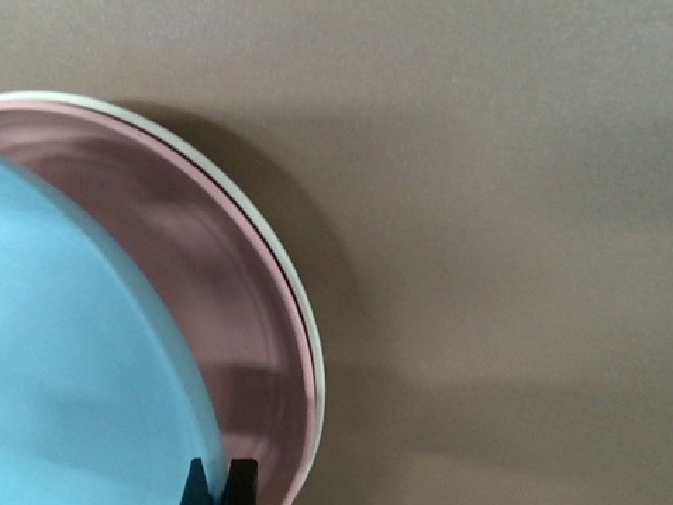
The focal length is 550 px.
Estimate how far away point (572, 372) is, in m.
0.184
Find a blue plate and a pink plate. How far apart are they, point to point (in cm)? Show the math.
Blue plate: pixel (9, 397), depth ≈ 19.2 cm
Pink plate: pixel (203, 251), depth ≈ 19.6 cm
Offset across the image ≈ 8.6 cm
Depth offset = 19.6 − 19.2 = 0.4 cm
Distance = √(offset across the image² + depth offset²) = √(8.6² + 0.4²) = 8.6 cm
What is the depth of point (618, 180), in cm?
16.1
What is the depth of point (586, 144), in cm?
16.0
